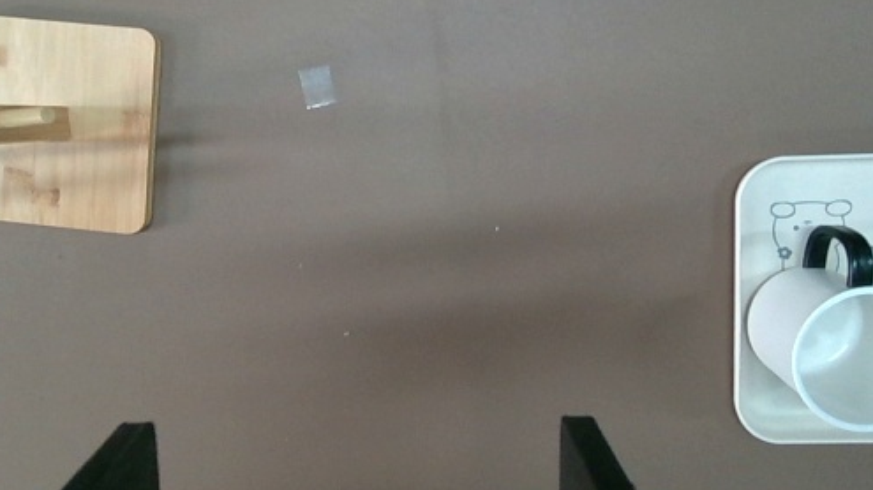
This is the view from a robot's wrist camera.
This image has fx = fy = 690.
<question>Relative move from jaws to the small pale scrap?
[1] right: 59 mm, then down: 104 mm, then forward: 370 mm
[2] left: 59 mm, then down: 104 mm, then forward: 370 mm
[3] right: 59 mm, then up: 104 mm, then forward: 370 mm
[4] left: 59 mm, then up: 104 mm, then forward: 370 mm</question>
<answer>4</answer>
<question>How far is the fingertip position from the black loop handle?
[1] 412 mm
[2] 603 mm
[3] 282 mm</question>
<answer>1</answer>
